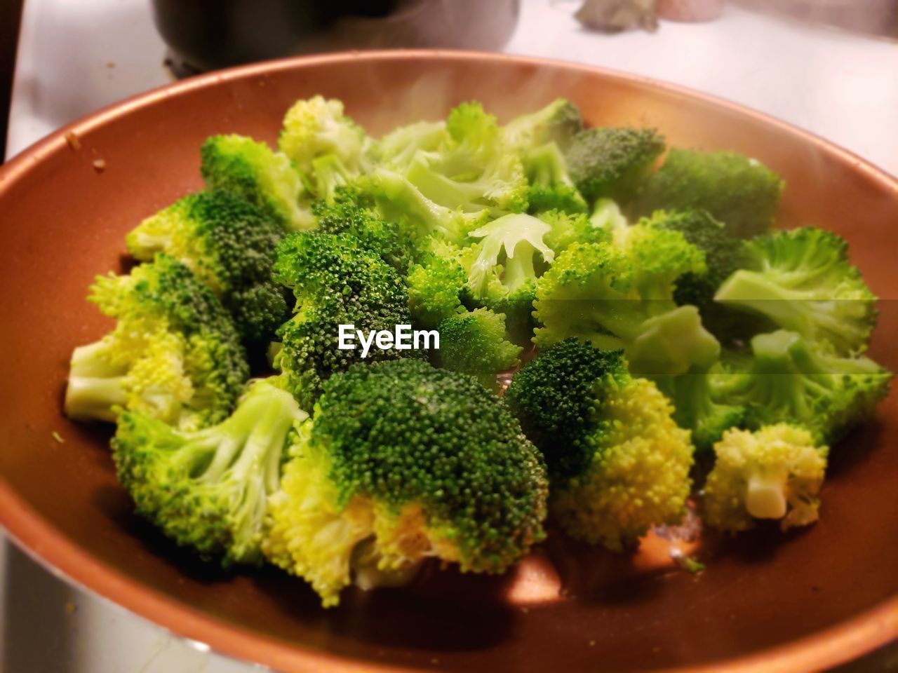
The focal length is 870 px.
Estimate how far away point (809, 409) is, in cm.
22.1
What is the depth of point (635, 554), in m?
0.21
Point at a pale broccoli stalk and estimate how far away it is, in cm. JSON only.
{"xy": [209, 473], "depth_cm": 20.0}
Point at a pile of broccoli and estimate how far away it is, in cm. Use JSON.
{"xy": [523, 366], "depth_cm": 21.2}
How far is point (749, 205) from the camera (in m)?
0.26
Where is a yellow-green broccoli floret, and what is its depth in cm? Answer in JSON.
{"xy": [405, 481], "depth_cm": 18.1}
